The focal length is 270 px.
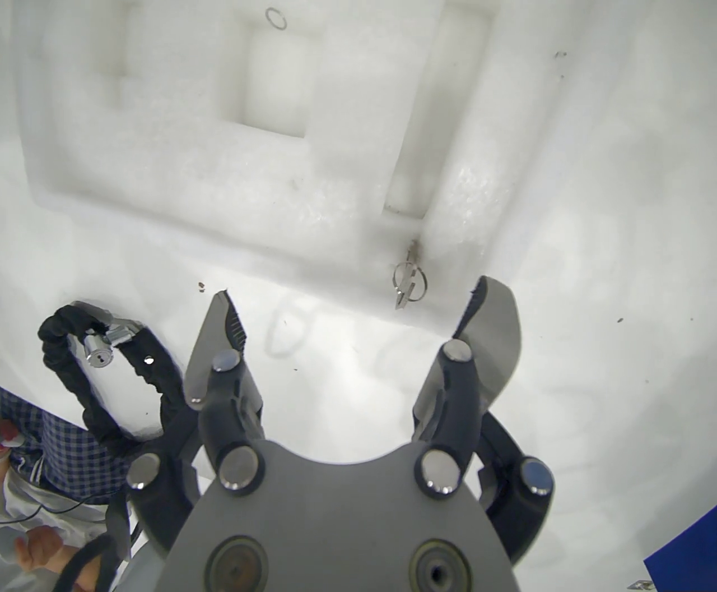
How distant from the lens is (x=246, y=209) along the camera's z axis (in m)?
0.158

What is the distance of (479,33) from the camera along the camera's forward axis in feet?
0.357

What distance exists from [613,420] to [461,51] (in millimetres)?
289

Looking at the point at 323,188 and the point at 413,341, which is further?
the point at 413,341

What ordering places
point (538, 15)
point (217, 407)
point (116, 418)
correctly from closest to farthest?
point (217, 407)
point (538, 15)
point (116, 418)

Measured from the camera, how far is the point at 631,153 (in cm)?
13.4

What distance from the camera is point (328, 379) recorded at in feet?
0.779

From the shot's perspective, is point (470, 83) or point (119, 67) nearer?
point (470, 83)

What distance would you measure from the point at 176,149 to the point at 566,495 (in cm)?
44.4

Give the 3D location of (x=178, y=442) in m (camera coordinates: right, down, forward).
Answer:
(-0.049, 0.045, 0.073)

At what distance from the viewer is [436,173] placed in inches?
5.28

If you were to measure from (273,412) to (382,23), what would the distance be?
0.308m

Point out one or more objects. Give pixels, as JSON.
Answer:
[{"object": "small metal ring", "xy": [275, 18]}]

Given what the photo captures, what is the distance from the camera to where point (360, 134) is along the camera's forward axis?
134mm

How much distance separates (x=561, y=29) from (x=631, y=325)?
0.187m

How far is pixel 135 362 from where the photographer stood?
0.804 feet

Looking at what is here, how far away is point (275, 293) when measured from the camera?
0.212m

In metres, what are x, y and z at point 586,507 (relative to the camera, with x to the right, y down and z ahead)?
(0.247, 0.233, 0.244)
